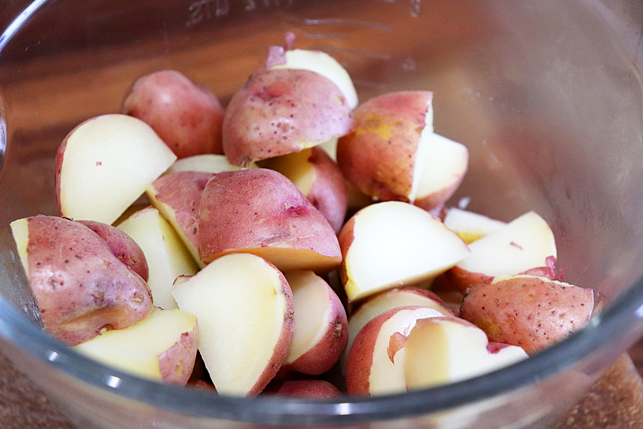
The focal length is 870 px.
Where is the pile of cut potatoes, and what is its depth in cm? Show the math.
Location: (285, 240)
Opposite edges: (15, 222), (591, 294)
Apparent size = √((591 - 15)² + (294 - 222)²) = 580 px
Real size ≈ 18.5 cm
Depth = focal length · real size / apparent size = 870 · 18.5 / 580 = 27.8 cm
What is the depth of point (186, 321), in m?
0.24
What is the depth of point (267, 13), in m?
0.36
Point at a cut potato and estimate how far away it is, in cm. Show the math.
Location: (240, 320)
Opposite edges: (229, 255), (251, 393)
Apparent size = √((251 - 229)² + (393 - 255)²) = 140 px
Real size ≈ 4.0 cm
Depth = focal length · real size / apparent size = 870 · 4.0 / 140 = 24.9 cm
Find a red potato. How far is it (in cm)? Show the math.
Location: (265, 222)
Opposite edges: (202, 198), (341, 253)
Apparent size = √((341 - 202)² + (253 - 198)²) = 149 px
Real size ≈ 4.6 cm
Depth = focal length · real size / apparent size = 870 · 4.6 / 149 = 26.9 cm
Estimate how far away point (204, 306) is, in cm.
25.5
